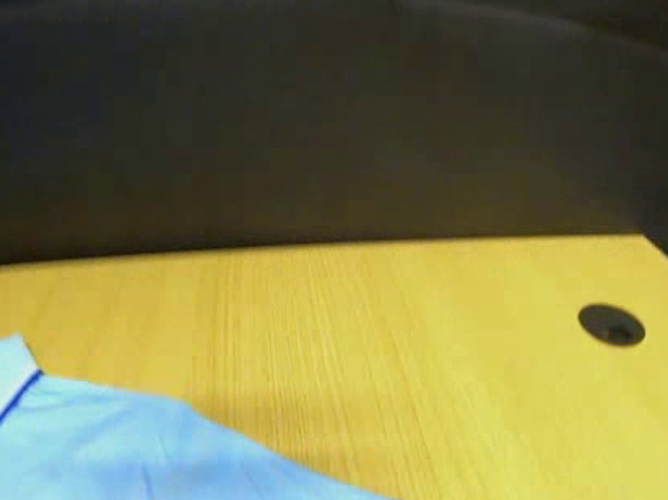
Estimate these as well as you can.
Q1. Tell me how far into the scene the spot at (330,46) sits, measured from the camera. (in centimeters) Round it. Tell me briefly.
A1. In camera coordinates, the spot at (330,46) has a depth of 31 cm.

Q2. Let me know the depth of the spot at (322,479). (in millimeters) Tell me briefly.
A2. Looking through the camera, the spot at (322,479) is about 229 mm away.

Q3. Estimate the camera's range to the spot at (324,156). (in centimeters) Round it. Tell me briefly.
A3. The depth of the spot at (324,156) is 38 cm.

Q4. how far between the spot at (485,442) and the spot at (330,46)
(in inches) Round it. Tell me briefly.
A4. The straight-line distance between the spot at (485,442) and the spot at (330,46) is 11 in.

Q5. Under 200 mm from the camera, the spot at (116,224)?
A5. no

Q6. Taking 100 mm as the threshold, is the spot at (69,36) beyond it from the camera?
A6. yes

